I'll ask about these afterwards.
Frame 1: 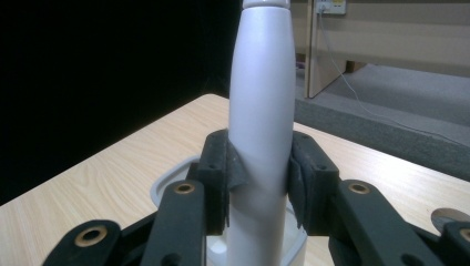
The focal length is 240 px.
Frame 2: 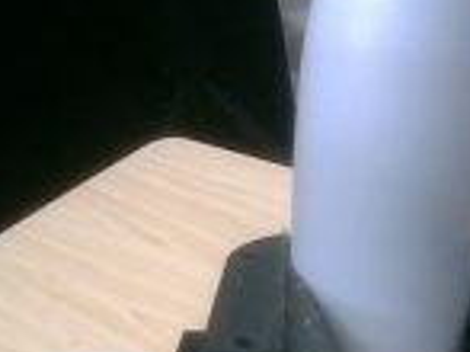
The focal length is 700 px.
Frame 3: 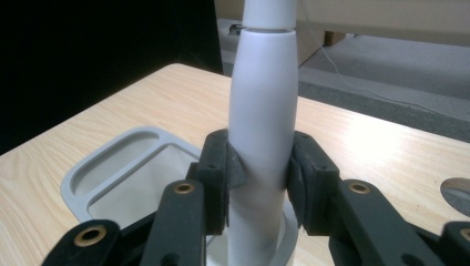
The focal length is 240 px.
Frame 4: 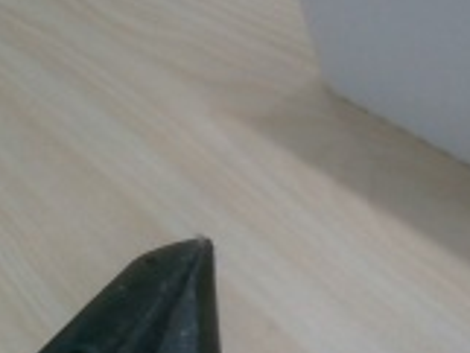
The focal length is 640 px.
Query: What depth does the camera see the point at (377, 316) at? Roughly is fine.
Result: 194 millimeters
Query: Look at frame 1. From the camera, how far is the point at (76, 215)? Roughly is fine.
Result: 371 millimeters
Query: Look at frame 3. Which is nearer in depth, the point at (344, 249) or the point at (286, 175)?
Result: the point at (344, 249)
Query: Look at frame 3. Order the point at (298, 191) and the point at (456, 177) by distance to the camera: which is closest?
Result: the point at (298, 191)
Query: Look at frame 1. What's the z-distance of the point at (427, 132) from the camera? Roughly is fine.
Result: 1435 millimeters
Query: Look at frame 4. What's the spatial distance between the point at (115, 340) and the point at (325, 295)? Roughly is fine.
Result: 141 millimeters
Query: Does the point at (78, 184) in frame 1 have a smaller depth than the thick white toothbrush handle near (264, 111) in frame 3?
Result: nope
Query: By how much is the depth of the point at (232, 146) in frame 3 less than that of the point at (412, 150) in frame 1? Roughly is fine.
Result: 1349 millimeters
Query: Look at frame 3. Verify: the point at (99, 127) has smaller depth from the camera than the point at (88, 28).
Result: yep
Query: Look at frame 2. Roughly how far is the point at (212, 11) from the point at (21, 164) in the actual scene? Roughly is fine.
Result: 461 millimeters
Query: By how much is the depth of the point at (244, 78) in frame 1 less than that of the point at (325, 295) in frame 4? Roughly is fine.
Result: 120 millimeters
